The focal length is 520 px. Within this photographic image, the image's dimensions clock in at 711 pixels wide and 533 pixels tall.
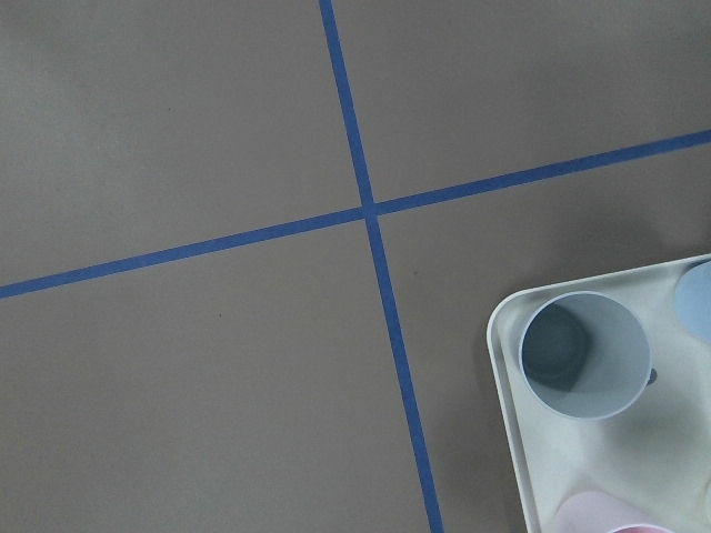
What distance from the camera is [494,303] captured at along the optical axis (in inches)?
15.53

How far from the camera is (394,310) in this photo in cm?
40.0

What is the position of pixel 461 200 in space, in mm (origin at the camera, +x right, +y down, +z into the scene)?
(82, -54, 401)

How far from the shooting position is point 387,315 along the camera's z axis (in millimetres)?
401

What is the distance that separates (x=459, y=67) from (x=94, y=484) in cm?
44.1

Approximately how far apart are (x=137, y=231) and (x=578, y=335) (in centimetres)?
35.4

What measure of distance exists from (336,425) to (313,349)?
0.201 feet

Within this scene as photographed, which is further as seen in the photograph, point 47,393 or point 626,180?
point 47,393

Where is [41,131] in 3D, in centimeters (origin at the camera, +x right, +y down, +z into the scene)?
(-26.4, -11.6, 43.3)

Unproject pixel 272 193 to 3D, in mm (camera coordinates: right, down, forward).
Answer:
(-67, -61, 413)

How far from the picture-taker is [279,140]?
41.5cm

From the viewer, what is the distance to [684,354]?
380 mm

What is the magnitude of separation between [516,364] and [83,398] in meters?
0.343

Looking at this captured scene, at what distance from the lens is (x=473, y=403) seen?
392 mm

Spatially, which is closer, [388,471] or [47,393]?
[388,471]

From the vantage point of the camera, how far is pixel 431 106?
1.333ft

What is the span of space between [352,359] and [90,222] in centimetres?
24.3

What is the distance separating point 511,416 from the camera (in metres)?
0.384

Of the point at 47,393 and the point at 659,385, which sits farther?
the point at 47,393

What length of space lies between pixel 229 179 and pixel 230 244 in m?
0.053

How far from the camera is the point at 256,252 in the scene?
0.412m
